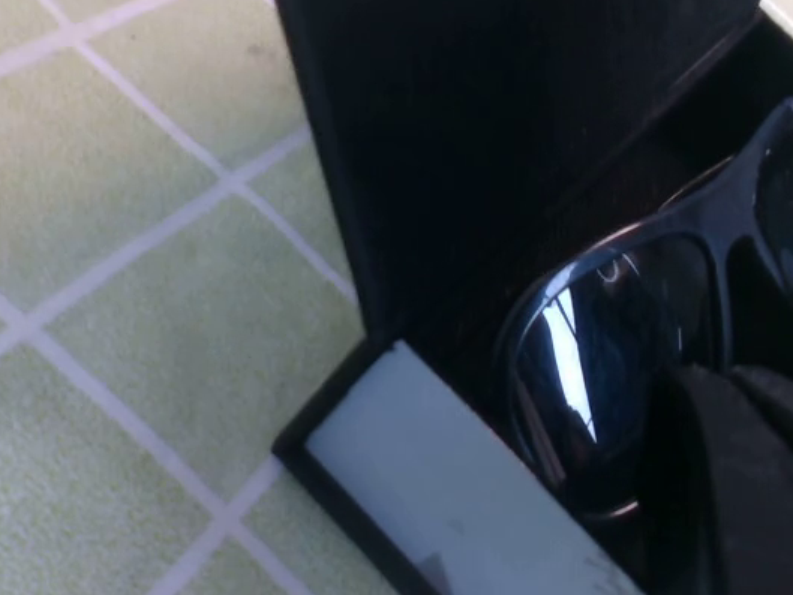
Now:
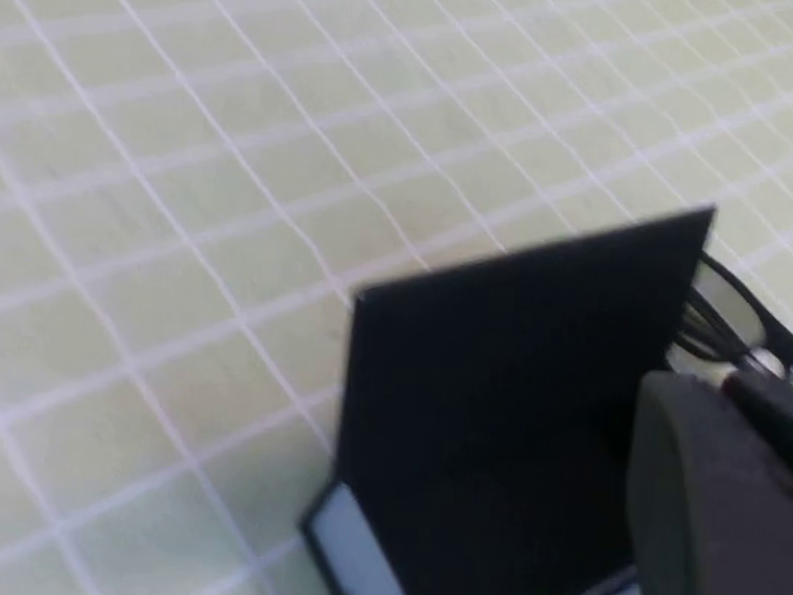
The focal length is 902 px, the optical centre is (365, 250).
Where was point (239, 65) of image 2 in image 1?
out of view
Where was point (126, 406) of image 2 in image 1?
out of view
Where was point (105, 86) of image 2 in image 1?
out of view
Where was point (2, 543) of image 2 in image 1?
out of view
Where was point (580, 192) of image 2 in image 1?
out of view
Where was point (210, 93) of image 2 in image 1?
out of view
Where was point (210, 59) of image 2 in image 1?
out of view
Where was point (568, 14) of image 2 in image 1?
out of view
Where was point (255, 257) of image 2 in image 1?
out of view
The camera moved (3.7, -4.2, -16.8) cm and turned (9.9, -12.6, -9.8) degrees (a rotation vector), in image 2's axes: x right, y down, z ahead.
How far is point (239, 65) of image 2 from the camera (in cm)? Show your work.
Match in image 1: out of view, so can't triangulate
Depth ≈ 46.0 cm
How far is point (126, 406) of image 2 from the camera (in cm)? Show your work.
Match in image 1: out of view, so can't triangulate
Depth ≈ 31.0 cm
